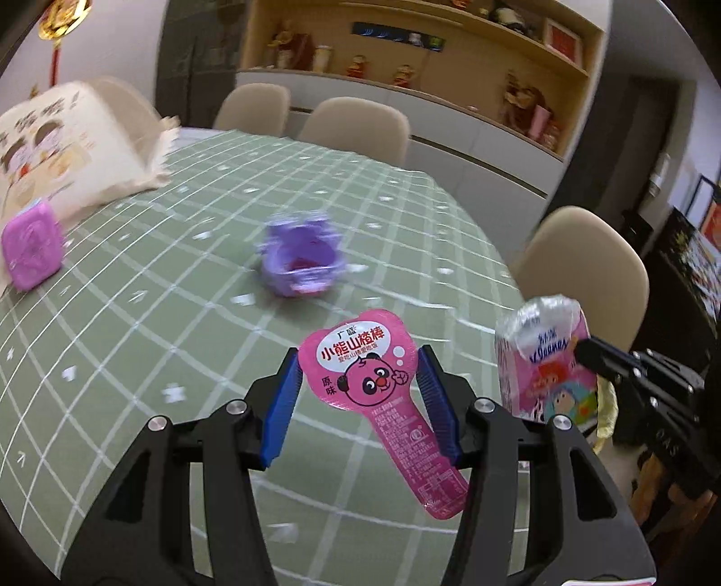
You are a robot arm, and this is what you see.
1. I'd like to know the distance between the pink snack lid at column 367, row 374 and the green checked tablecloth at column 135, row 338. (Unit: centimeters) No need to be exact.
18
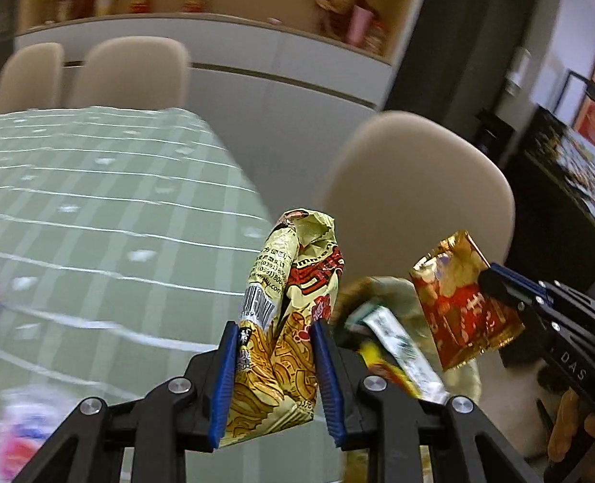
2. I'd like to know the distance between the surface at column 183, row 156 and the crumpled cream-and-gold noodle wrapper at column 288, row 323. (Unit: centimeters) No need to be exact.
30
